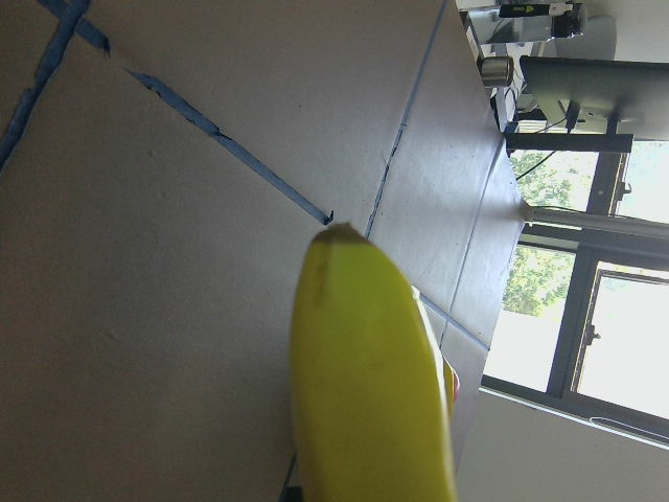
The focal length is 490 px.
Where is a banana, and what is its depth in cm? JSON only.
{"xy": [370, 415], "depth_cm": 10.4}
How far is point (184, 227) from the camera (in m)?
0.363
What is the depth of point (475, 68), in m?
0.820
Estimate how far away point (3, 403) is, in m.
0.275
